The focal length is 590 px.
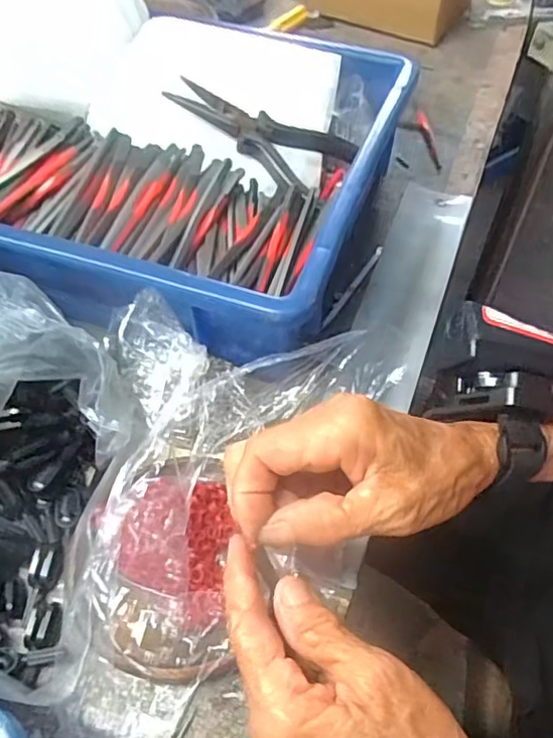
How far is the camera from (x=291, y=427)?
0.23m

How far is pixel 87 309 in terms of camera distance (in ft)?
1.24

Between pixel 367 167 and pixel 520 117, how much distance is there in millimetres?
357

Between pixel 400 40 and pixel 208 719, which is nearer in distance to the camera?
pixel 208 719

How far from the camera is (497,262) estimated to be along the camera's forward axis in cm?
74.7

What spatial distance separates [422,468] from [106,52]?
1.308 feet

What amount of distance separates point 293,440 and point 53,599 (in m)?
0.16

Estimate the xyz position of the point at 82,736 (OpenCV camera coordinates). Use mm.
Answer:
(-90, 171, 250)

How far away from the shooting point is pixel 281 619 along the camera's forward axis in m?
0.22

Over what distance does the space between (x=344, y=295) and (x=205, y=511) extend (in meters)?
0.19

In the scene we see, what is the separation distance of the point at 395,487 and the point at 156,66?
38.1cm

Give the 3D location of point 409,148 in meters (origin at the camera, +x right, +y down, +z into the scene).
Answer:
(0.116, -0.181, 0.536)

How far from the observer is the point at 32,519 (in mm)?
309

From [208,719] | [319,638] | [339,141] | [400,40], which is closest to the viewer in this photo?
[319,638]

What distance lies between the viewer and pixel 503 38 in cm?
65.2

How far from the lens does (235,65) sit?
0.48 meters

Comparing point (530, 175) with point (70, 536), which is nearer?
point (70, 536)

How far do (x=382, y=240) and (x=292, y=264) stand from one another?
0.11 meters

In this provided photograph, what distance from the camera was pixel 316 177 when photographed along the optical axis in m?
0.47

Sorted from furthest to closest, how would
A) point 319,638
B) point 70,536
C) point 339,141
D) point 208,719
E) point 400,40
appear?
1. point 400,40
2. point 339,141
3. point 70,536
4. point 208,719
5. point 319,638

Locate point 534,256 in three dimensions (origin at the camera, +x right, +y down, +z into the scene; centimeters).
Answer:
(60.1, -24.3, 138.8)

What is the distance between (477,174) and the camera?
0.51 m
